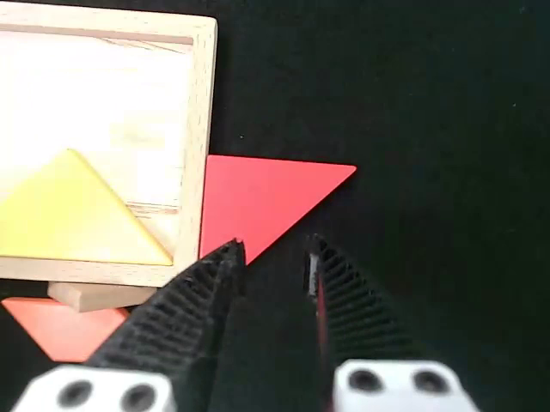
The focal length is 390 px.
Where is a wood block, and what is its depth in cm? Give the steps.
Location: (94, 296)
Edges: (101, 309), (102, 284)
Span in the image = √((102 - 101)² + (309 - 284)²) = 25 px
True span ≈ 1.1 cm
Depth = focal length × true span / span in the image = 390 × 1.1 / 25 = 17.2 cm
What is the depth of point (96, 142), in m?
0.182
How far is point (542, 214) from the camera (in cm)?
19.4
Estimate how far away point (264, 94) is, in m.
0.187
